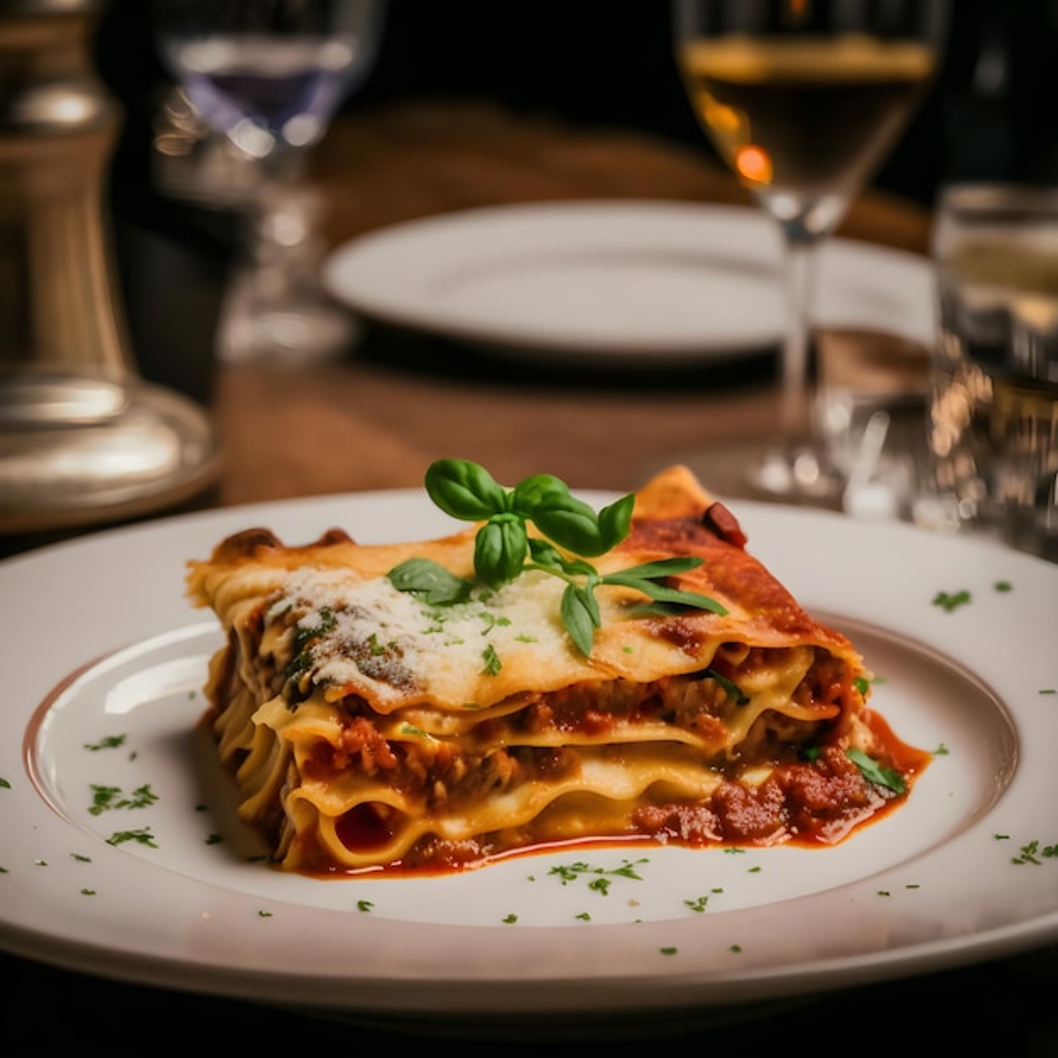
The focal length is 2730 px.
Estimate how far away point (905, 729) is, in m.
0.577
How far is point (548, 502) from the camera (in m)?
0.555
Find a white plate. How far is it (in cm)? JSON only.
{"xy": [617, 283], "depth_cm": 94.4}
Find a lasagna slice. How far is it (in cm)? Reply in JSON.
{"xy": [533, 705], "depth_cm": 53.4}
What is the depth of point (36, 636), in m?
0.582
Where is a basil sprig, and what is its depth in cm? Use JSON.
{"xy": [541, 551], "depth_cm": 54.9}
